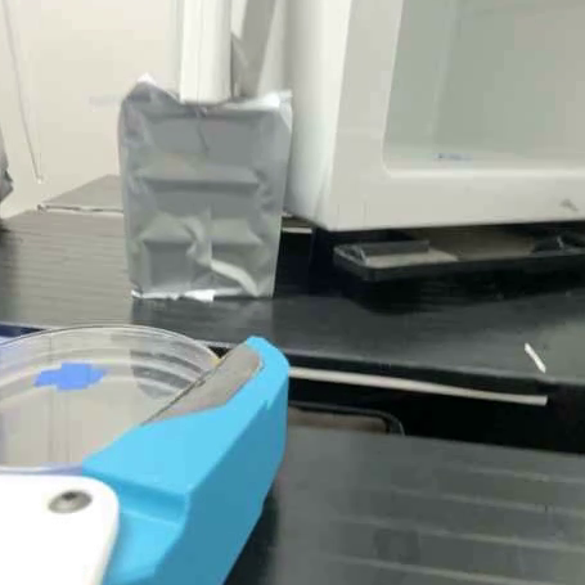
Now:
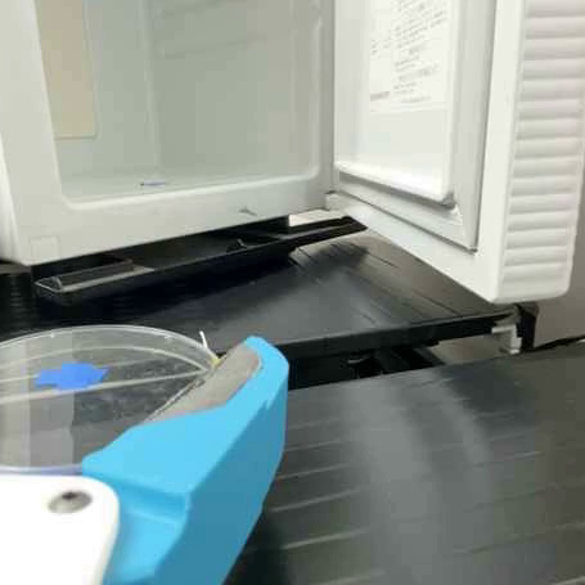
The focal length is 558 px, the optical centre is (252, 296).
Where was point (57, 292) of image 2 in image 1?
[357, 263]
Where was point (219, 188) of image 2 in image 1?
[544, 173]
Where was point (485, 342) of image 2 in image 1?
out of view
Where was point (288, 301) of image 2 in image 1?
out of view
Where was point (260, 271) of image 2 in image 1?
[575, 281]
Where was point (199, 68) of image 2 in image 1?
[518, 31]
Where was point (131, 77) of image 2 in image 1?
[428, 37]
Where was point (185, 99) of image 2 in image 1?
[488, 66]
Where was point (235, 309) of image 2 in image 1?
[561, 325]
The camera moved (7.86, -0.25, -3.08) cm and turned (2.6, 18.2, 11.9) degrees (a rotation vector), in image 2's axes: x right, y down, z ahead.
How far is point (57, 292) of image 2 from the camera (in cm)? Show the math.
In image 1: (357, 263)
Lens distortion: small
With the camera's turn undone = (357, 263) rotated by (-2.6, -18.2, -11.9) degrees = (173, 286)
Parallax in x = 173 - 57 = 116 px
Pixels from centre = 173 - 252 = -79 px
Depth = (focal length * move right - pixels from centre * move ahead) / parallax = (558 * 7.86 - (-79) * (-3.08)) / 116 = (4385.88 - 243.32) / 116 = 4142.56 / 116 = 35.7 cm
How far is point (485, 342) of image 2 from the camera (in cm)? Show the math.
In image 1: out of view, so can't triangulate
Depth by eye ~ 36.2 cm
